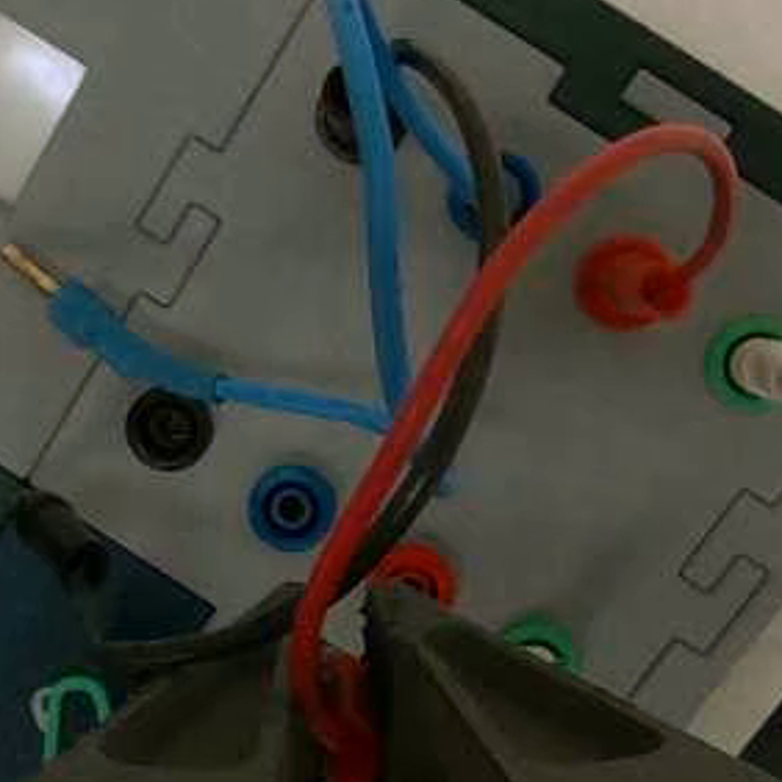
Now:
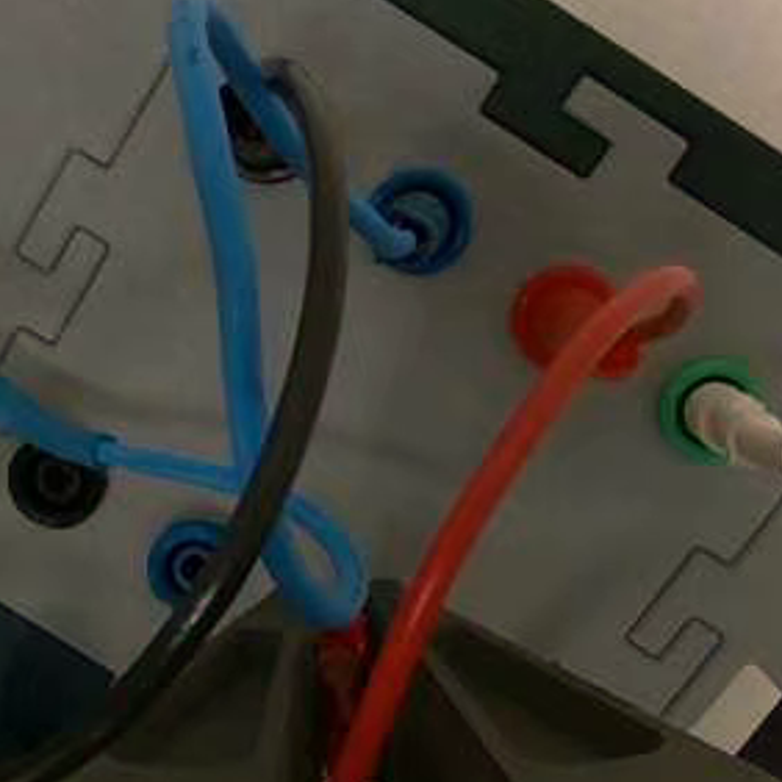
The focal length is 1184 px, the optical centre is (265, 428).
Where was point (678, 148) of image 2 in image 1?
[723, 131]
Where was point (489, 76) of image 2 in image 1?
[556, 70]
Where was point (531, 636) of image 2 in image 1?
[592, 572]
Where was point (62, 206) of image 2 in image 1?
[179, 185]
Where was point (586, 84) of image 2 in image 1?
[642, 77]
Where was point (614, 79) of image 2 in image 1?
[667, 72]
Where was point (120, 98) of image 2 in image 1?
[232, 91]
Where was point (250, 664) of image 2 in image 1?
on the gripper
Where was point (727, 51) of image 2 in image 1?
[769, 64]
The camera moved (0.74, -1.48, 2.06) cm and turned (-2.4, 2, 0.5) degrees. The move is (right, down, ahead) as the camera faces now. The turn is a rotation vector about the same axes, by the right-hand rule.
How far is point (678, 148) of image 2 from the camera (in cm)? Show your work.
Same point in image 1: (723, 131)
Lens distortion: small
With the camera's turn undone = (723, 131) rotated by (2.4, -2, -0.5) degrees = (678, 78)
Shift in y = 78 - 148 = -70 px
Pixels from centre = 78 - 428 = -350 px
Depth = (focal length * move down - pixels from centre * move ahead) / shift = (1184 * (-1.48) - (-350) * 2.06) / (-70) = (-1752.32 - (-721)) / (-70) = -1031.32 / (-70) = 14.7 cm
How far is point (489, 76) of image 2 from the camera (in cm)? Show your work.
Same point in image 1: (556, 70)
Lens distortion: small
With the camera's turn undone = (556, 70) rotated by (2.4, -2, -0.5) degrees = (513, 16)
Shift in y = 16 - 76 = -60 px
Pixels from centre = 16 - 428 = -412 px
Depth = (focal length * move down - pixels from centre * move ahead) / shift = (1184 * (-1.48) - (-412) * 2.06) / (-60) = (-1752.32 - (-848.72)) / (-60) = -903.6 / (-60) = 15.1 cm
